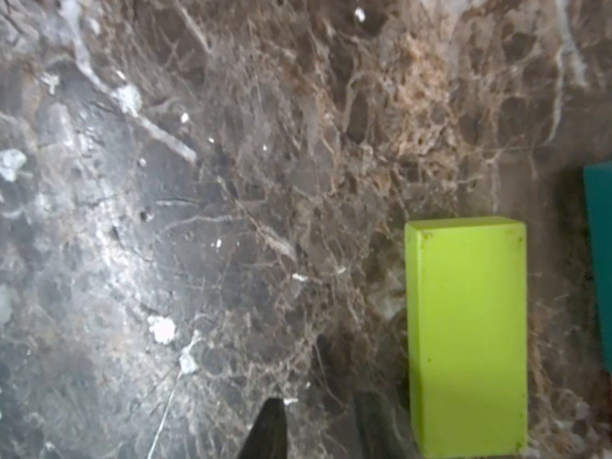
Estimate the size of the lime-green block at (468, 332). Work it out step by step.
True size ≈ 6.3 cm
Edges: (465, 219), (472, 456)
Size in pixels = √((472 − 465)² + (456 − 219)²) = 237 px
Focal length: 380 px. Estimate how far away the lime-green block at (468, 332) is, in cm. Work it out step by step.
Depth = focal length × true size / size in pixels = 380 × 6.3 / 237 = 10.1 cm
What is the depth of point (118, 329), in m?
0.115
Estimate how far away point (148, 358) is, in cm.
11.6
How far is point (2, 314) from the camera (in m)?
0.114
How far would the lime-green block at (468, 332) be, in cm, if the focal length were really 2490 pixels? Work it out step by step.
Depth = focal length × true size / size in pixels = 2490 × 6.3 / 237 = 66.2 cm
